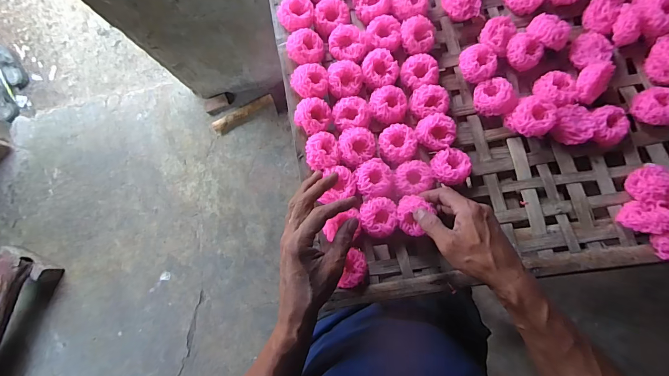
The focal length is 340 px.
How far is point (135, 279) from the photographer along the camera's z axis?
56.02 inches

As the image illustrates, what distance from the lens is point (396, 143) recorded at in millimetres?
484

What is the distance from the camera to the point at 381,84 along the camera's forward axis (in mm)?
488

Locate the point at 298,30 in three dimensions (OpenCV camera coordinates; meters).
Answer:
(-0.052, -0.226, 0.494)

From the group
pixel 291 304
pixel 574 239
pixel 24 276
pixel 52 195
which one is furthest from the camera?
pixel 52 195

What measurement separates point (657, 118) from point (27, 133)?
207.1 centimetres

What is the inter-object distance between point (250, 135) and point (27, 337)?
124.7 centimetres

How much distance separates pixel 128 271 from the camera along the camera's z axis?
56.23 inches

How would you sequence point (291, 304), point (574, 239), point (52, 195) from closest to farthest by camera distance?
point (291, 304) → point (574, 239) → point (52, 195)

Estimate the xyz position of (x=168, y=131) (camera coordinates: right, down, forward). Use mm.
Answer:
(-698, -239, 1447)

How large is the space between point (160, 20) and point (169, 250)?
2.859 feet

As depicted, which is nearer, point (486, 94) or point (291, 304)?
point (291, 304)

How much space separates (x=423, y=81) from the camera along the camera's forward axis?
1.584 ft

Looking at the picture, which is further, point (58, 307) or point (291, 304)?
point (58, 307)

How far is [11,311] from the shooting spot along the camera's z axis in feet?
4.42

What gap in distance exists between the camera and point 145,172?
4.752ft

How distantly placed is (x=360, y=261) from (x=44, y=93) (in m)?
1.80

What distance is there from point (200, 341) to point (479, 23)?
4.663 ft

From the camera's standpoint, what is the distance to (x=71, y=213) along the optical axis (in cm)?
150.7

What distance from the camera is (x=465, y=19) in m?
0.50

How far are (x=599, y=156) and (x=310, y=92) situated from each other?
0.40 m

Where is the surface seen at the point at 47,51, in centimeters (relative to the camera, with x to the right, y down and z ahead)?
(-127.0, -60.7, 152.6)
